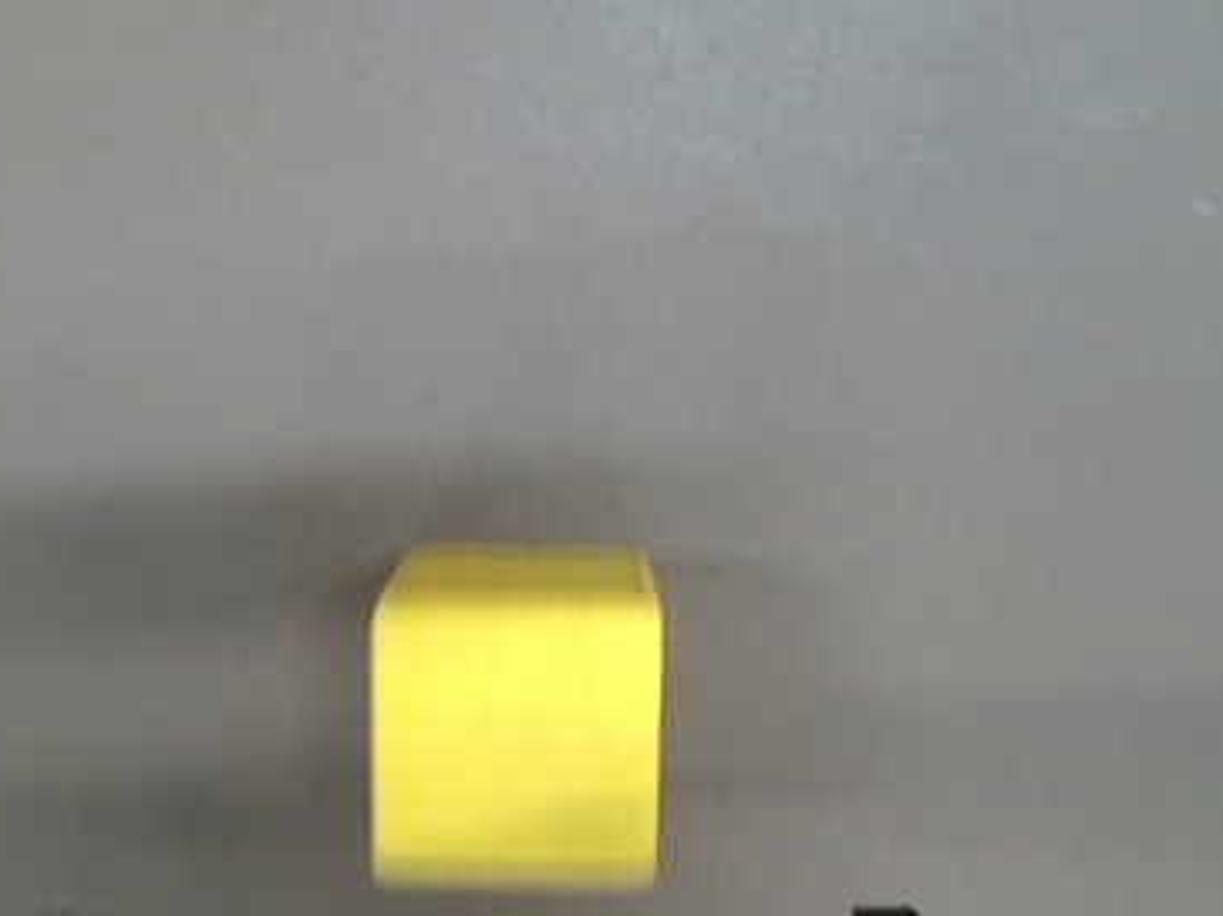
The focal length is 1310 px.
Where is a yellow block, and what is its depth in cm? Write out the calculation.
Pixel: (520, 658)
Edges: (372, 717), (658, 717)
Span in the image = 658 − 372 = 286 px
Real span ≈ 4.3 cm
Distance from the camera = focal length × real span ÷ span in the image = 1310 × 4.3 ÷ 286 = 19.7 cm
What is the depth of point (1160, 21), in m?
0.234
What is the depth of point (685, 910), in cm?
25.6
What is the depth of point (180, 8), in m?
0.235
